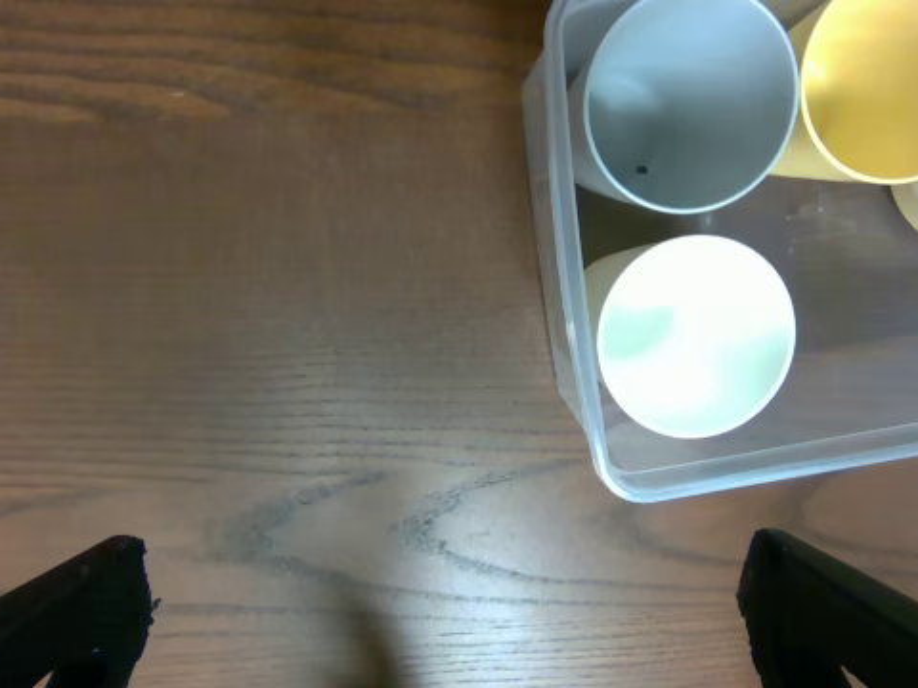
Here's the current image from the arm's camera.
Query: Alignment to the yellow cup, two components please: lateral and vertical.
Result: 7.1 inches right / 2.6 inches up
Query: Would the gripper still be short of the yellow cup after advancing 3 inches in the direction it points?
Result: yes
